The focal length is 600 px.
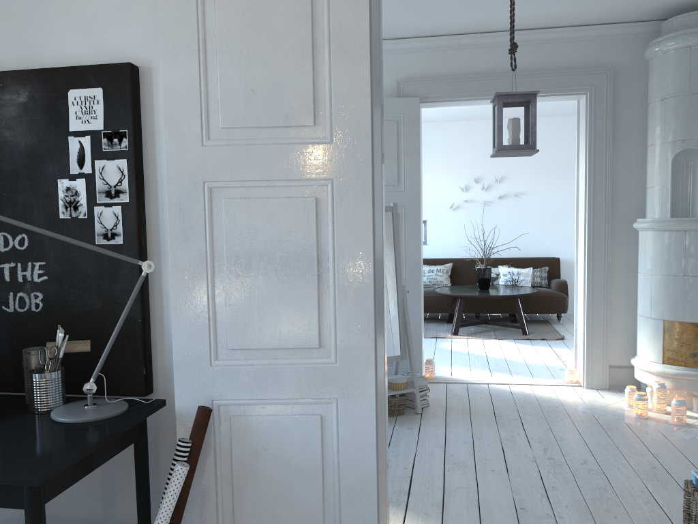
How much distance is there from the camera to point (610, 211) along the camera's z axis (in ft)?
15.4

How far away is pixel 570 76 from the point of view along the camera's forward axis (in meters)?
4.67

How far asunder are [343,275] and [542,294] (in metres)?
6.38

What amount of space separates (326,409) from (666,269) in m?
3.22

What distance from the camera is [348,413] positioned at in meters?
2.00

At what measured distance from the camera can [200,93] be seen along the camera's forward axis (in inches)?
76.0

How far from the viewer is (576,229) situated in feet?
16.6

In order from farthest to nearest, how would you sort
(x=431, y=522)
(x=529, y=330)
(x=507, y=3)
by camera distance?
(x=529, y=330)
(x=507, y=3)
(x=431, y=522)

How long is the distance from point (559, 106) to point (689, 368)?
4.62 m

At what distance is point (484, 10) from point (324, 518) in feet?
11.8

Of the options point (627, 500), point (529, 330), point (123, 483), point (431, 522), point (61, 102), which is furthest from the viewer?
point (529, 330)

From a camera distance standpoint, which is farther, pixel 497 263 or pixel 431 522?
pixel 497 263

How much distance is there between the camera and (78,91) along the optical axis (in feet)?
6.91

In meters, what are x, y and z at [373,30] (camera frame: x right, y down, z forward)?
(0.08, -0.81, 2.03)

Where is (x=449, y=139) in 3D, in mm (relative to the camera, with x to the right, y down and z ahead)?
(1461, -1939, 8780)

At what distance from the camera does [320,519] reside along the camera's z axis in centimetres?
203

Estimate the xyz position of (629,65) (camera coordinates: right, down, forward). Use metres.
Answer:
(2.15, -1.60, 4.64)

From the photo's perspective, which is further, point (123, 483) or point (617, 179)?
point (617, 179)

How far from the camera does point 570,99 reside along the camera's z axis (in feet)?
16.0

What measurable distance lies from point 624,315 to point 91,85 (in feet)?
13.8

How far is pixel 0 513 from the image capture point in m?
2.36

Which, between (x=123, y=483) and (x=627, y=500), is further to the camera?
(x=627, y=500)

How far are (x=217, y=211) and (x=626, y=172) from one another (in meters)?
3.82
